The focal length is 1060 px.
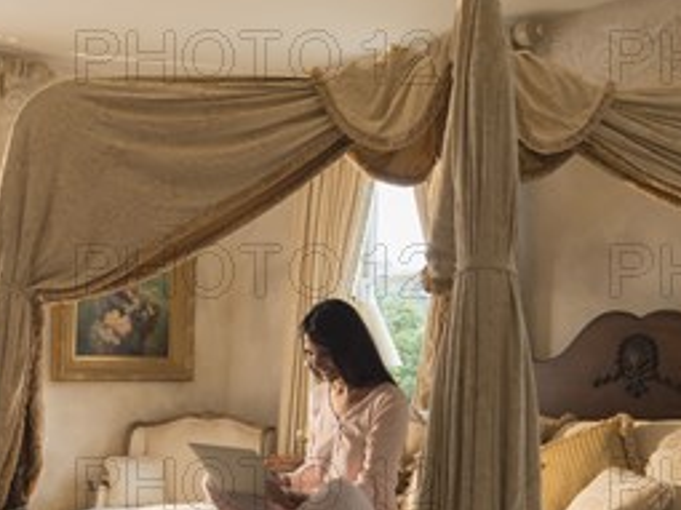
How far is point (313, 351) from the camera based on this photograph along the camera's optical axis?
3.56 m

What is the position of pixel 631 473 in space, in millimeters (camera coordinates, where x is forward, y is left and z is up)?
(3576, -993, -748)

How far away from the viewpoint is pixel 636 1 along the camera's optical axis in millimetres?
4900

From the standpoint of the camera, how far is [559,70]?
8.80ft

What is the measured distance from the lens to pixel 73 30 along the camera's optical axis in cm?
551

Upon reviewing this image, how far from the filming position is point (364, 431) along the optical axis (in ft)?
11.2

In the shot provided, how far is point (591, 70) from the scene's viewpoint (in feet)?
16.4

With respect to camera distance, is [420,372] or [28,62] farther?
[28,62]

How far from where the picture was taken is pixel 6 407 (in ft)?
10.1

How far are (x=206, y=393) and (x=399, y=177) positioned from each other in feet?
13.0

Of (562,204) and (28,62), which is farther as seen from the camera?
(28,62)

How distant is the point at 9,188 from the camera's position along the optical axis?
9.69 ft

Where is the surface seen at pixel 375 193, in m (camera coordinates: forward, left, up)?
(5.98, -0.19, 0.34)

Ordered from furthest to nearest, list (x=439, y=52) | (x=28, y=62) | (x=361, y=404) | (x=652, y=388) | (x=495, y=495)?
(x=28, y=62) > (x=652, y=388) > (x=361, y=404) > (x=439, y=52) > (x=495, y=495)

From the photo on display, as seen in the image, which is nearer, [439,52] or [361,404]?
[439,52]

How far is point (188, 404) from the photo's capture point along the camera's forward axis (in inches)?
257

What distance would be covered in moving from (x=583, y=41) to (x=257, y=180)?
2.84 metres

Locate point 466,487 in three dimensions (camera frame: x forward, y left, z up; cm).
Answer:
(209, -25, -47)

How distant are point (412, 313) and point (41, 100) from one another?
3.34m

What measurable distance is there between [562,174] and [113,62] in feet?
8.42

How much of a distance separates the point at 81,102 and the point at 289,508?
1.35 m

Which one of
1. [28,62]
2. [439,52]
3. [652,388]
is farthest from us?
[28,62]

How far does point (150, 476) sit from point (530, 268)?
2.41 m
